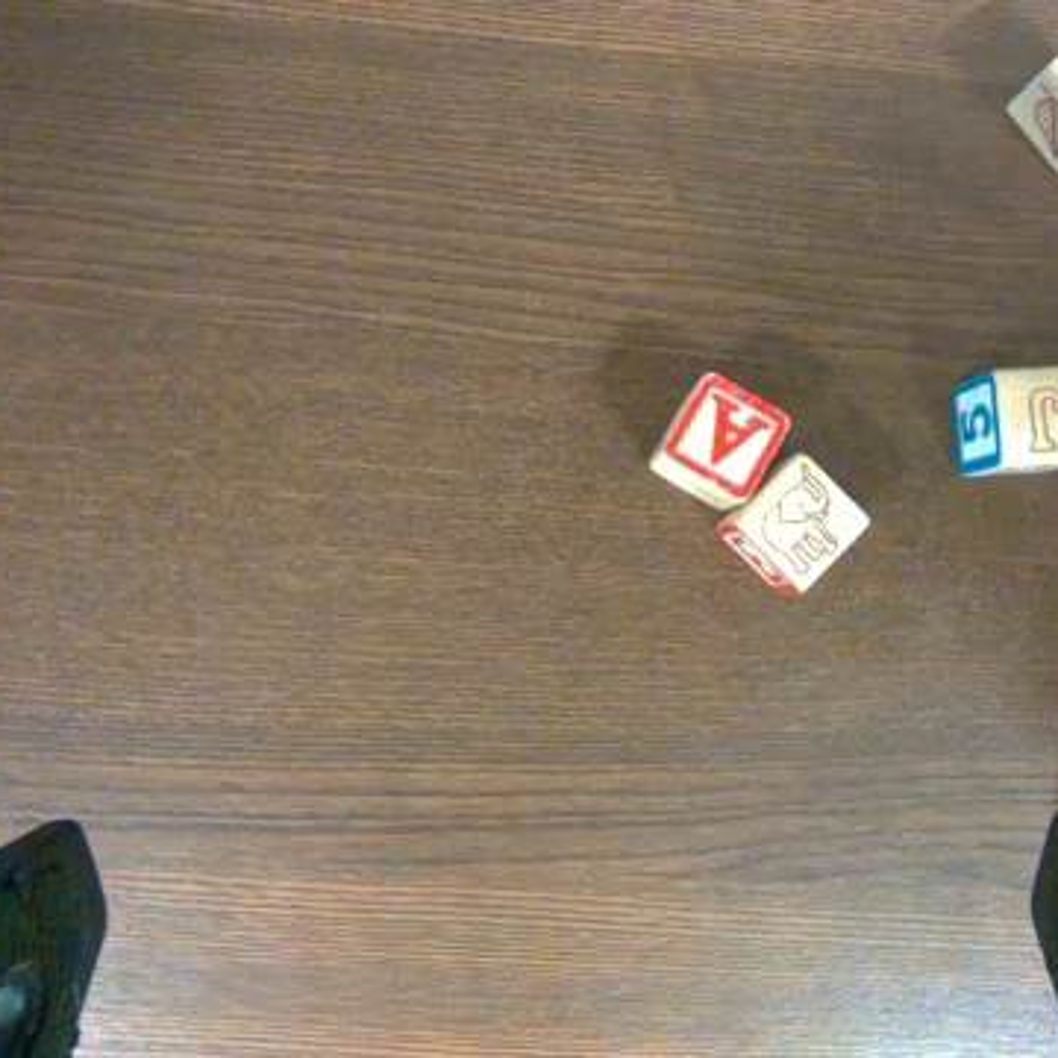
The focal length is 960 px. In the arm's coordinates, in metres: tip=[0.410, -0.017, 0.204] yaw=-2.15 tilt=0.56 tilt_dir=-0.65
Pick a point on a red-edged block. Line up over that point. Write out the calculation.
Red-edged block: at (721, 445)
Spot straight below the gripper: (542, 704)
Error right in the picture ~ 0.053 m
Error up in the picture ~ 0.079 m
Picture right, in the arm's axes = (cos(yaw), sin(yaw)) = (cos(-2.15), sin(-2.15)) = (-0.547, -0.837)
Picture up, in the arm's axes = (-sin(yaw), cos(yaw)) = (0.837, -0.547)
Move = error right * picture right + error up * picture up = 0.053 * (-0.547, -0.837) + 0.079 * (0.837, -0.547) = (0.037, -0.088) m
Target = tip + move = (0.410, -0.017) + (0.037, -0.088) = (0.447, -0.105) m
Distance to move = sqrt(0.037**2 + (-0.088)**2) = 0.095 m
Lined up before moving (within 0.02 m)? 0.095 >= 0.02, so no
